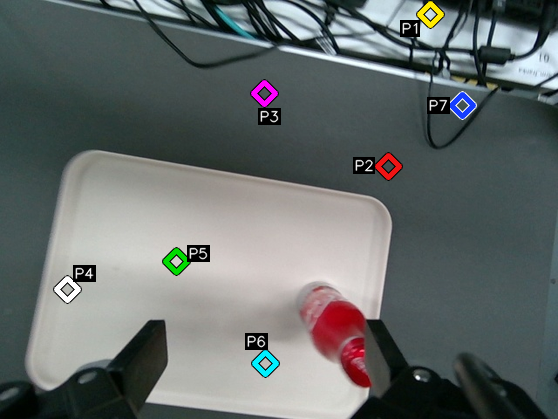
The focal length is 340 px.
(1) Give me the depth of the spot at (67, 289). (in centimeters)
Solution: Looking through the camera, the spot at (67, 289) is about 37.0 centimetres away.
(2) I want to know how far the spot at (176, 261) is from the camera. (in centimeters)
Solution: The spot at (176, 261) appears at a camera distance of 38.2 centimetres.
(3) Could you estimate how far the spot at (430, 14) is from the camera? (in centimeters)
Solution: Seen from the camera, the spot at (430, 14) lies at a depth of 42.7 centimetres.
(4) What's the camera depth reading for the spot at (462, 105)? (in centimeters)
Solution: From where the picture was taken, the spot at (462, 105) is about 42.2 centimetres away.
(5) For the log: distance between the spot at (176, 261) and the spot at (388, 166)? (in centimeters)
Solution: As the crow flies, the spot at (176, 261) to the spot at (388, 166) is 27.6 centimetres.
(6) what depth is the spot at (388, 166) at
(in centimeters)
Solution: The spot at (388, 166) sits 40.9 centimetres from the camera.
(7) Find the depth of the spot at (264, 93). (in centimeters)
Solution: The camera is separated from the spot at (264, 93) by 40.2 centimetres.
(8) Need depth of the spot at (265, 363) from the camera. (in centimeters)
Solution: Looking through the camera, the spot at (265, 363) is about 38.4 centimetres away.
